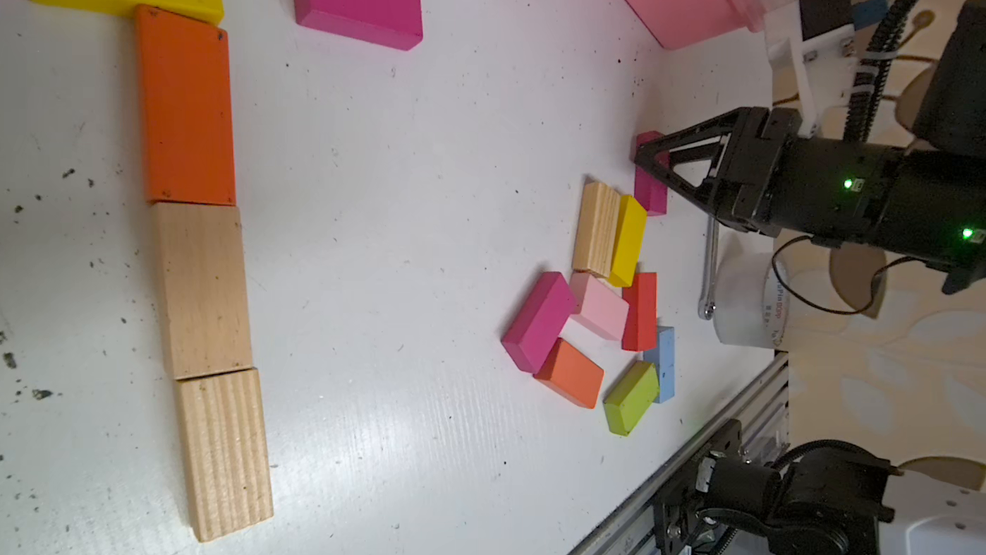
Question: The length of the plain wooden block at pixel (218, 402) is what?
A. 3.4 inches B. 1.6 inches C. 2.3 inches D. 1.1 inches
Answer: C

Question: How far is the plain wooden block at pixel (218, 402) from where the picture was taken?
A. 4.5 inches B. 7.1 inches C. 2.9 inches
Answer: B

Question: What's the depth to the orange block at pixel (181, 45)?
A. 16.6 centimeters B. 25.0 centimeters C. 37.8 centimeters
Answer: A

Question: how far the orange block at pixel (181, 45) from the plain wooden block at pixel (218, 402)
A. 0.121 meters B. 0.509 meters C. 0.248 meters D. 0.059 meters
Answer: A

